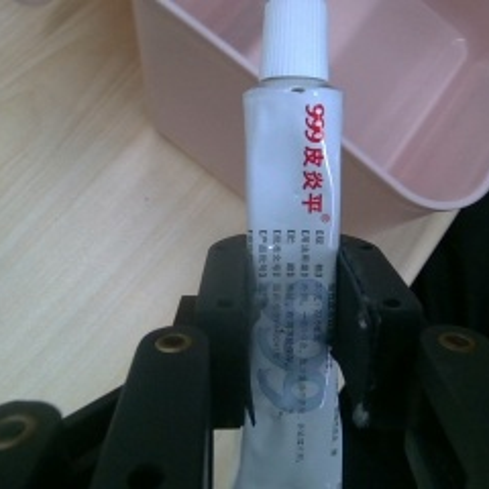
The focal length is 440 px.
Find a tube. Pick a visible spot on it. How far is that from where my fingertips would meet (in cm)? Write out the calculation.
Where the fingertips would meet: pixel (286, 274), depth ≈ 11.4 cm
Tube: pixel (292, 443), depth ≈ 9.7 cm
Forward = object depth − fingertip depth = 9.7 − 11.4 = -1.7 cm
Right of the fingertips ≈ 0.0 cm
Down from the fingertips ≈ 3.6 cm
Distance = √(forward² + right² + down²) = √((-1.7)² + 0.0² + 3.6²) = 4.0 cm
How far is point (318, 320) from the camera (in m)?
0.094
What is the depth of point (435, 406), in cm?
6.4
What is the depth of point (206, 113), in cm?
19.8
